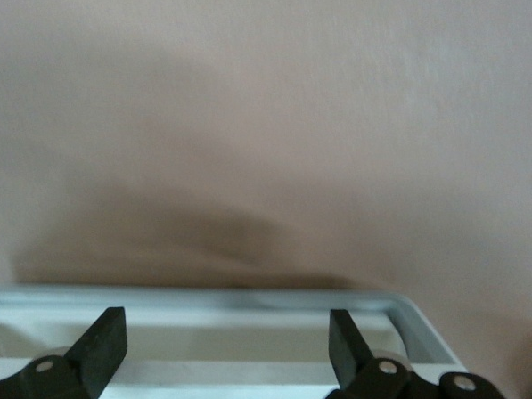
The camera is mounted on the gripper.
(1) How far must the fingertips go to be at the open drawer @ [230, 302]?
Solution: 48 mm
